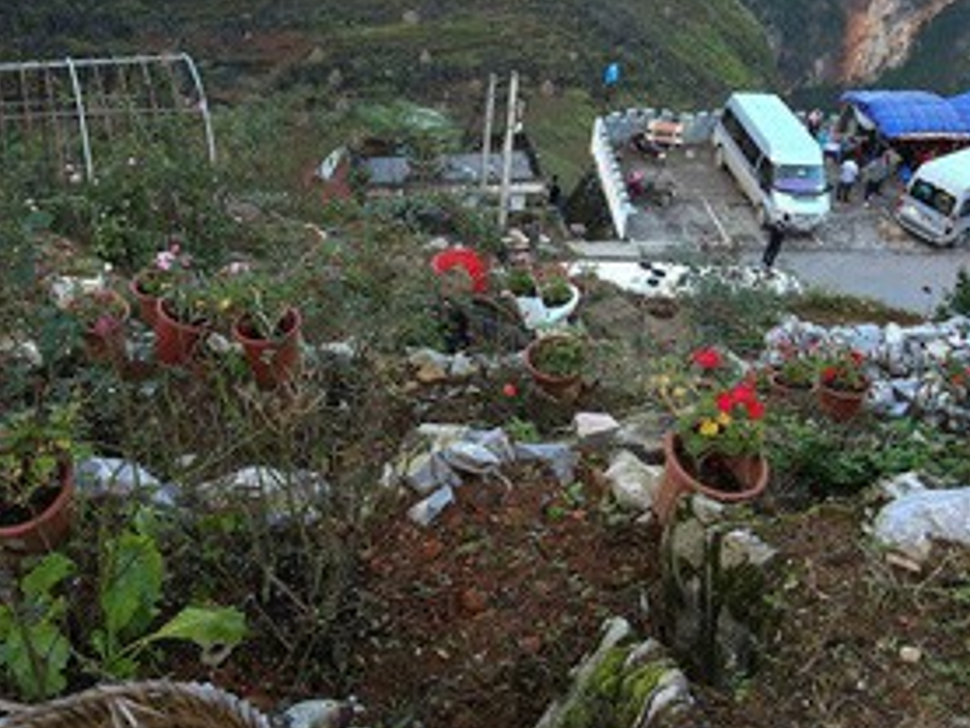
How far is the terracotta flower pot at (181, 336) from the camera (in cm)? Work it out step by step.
Opposite edges: (168, 300), (168, 366)
Physical size ~ 32.4 cm
Size in the image = 366 - 300 = 66 px
Focal length ~ 970 px
Distance from the camera = focal length * physical size / size in the image = 970 * 32.4 / 66 = 476.2 cm
